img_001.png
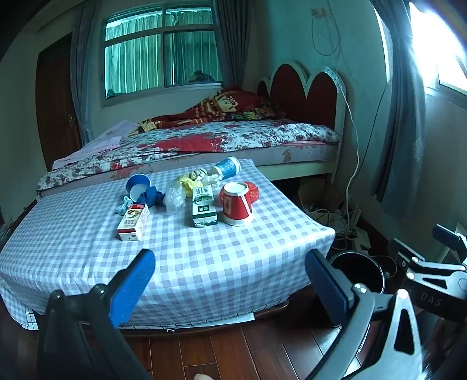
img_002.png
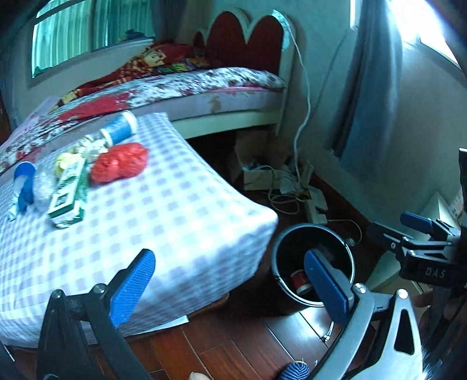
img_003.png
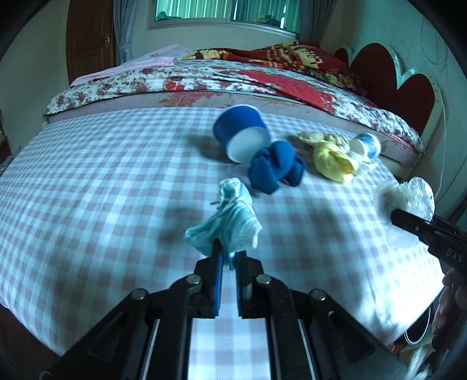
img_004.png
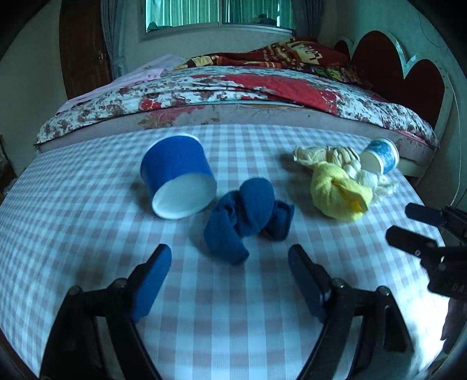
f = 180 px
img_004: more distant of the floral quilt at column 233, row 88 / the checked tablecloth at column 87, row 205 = The floral quilt.
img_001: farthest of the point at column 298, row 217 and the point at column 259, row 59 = The point at column 259, row 59.
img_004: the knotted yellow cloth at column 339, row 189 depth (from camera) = 16.8 cm.
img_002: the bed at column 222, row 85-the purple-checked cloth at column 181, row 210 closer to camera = The purple-checked cloth.
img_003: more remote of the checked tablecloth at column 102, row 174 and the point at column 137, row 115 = The point at column 137, row 115.
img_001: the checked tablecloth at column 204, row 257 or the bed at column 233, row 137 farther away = The bed.
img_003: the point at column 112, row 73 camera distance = 47.7 cm.
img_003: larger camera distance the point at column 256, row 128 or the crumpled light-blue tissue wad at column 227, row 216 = The point at column 256, row 128.
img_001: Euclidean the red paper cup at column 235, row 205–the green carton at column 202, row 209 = 7.5 cm.
